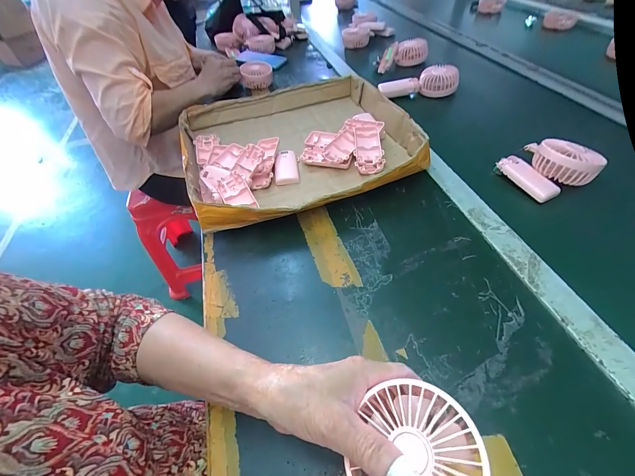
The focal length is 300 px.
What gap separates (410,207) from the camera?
484 mm

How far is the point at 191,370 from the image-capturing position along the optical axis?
25.3cm

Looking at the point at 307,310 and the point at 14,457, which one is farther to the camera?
the point at 307,310

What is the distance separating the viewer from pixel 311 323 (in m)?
0.366

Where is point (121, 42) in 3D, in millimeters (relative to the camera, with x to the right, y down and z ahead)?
(-388, -387, 594)

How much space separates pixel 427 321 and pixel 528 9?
1286mm

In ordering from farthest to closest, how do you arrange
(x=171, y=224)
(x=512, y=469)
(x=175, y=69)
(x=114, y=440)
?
(x=171, y=224) → (x=175, y=69) → (x=512, y=469) → (x=114, y=440)

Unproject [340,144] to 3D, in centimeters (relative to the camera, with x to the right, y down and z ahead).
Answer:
(4.4, -17.7, 57.0)

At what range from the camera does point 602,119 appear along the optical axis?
2.099 ft

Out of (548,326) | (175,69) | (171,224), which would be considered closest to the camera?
(548,326)

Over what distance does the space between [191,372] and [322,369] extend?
0.376 feet

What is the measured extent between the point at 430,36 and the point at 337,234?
1024 mm

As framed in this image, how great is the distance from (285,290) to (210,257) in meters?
0.135

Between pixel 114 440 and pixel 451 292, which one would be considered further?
pixel 451 292

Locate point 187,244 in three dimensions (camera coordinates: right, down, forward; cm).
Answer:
(-66.3, 3.1, 153.5)

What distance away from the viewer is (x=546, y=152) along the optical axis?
0.477 meters

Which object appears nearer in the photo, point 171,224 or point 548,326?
point 548,326

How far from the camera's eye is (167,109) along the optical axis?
27.68 inches

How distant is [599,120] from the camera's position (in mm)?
641

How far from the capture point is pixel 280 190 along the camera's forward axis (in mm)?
528

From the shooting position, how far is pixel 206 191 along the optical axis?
0.517 meters

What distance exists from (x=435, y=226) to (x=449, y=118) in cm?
41.2

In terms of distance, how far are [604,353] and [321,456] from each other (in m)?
0.306
